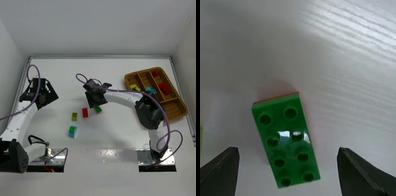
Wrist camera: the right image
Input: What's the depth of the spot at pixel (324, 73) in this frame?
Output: Roughly 183 millimetres from the viewpoint.
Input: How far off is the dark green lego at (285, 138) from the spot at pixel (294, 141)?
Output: Straight line: 6 millimetres.
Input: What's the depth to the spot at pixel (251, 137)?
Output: 197 millimetres.
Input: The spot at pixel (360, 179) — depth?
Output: Somewhere near 98 millimetres.
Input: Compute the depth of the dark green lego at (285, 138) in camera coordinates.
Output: That's 165 millimetres.
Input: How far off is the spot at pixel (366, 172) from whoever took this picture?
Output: Approximately 101 millimetres.
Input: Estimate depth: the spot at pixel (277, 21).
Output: 171 millimetres from the camera.
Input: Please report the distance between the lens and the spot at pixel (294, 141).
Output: Roughly 166 millimetres from the viewpoint.
